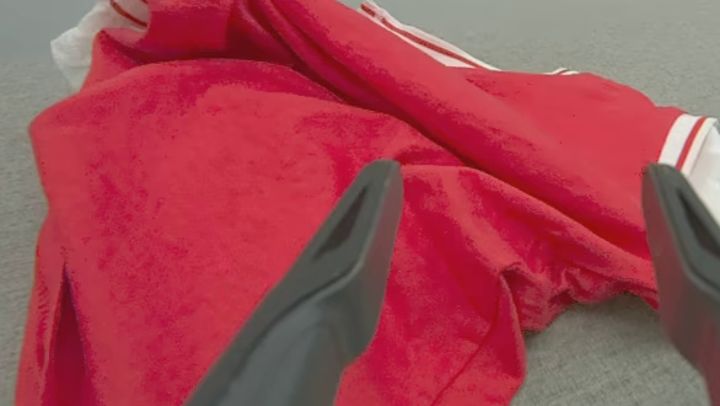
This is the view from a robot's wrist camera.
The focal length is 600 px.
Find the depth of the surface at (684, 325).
7.8 centimeters

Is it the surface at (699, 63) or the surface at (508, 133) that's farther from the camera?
the surface at (699, 63)

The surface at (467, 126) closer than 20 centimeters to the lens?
nope

